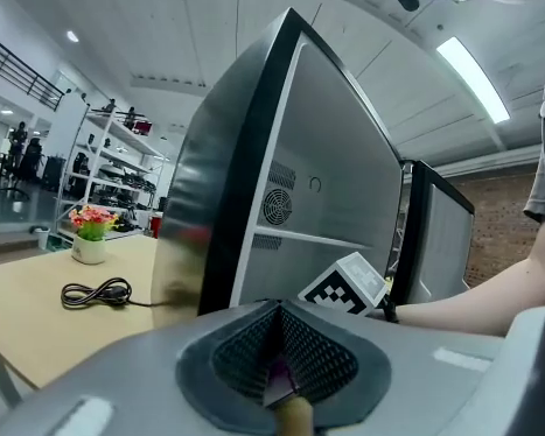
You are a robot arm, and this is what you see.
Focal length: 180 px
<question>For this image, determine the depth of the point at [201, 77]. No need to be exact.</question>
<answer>213 centimeters</answer>
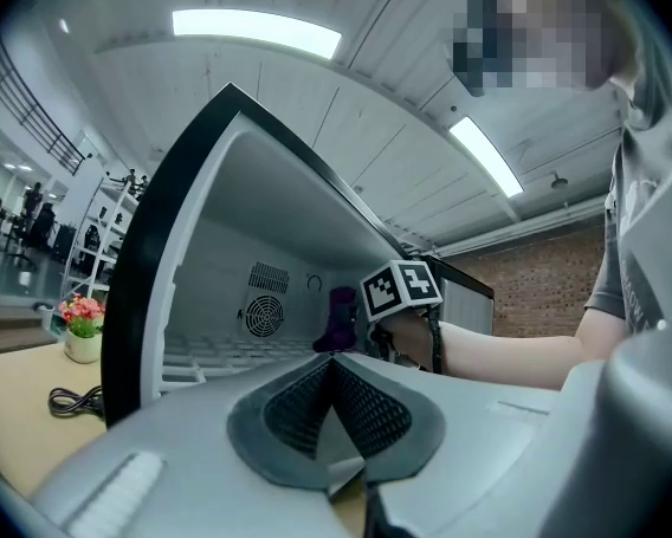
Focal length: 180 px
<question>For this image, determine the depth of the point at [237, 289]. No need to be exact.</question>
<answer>29 centimeters</answer>
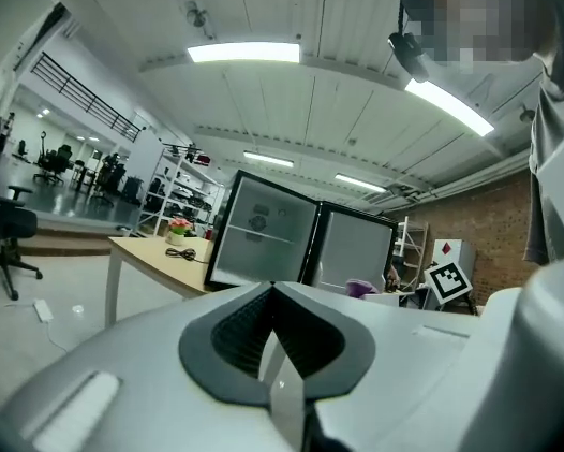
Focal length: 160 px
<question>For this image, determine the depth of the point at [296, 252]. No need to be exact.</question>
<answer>79 centimeters</answer>
